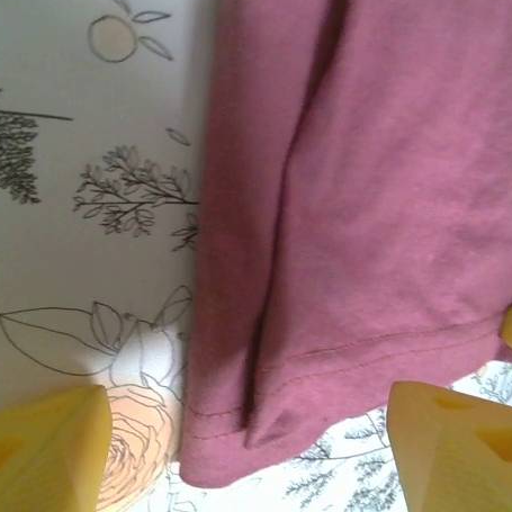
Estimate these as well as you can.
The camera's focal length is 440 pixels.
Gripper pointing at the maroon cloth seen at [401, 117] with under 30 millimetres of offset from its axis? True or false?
False.
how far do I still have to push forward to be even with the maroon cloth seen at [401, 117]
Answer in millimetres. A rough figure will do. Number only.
50
